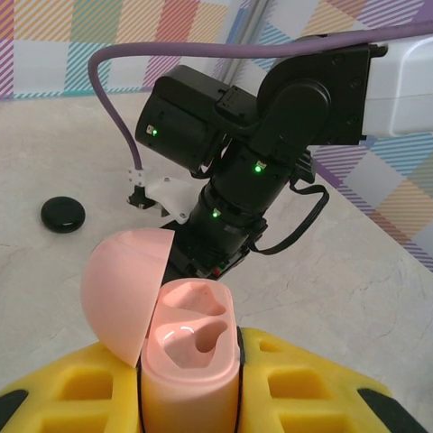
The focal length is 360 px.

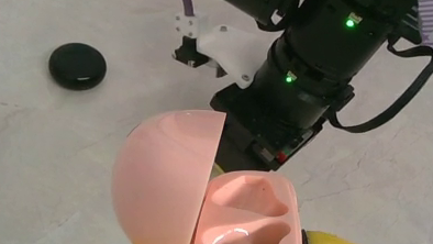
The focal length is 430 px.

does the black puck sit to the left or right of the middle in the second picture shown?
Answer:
left
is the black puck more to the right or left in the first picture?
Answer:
left
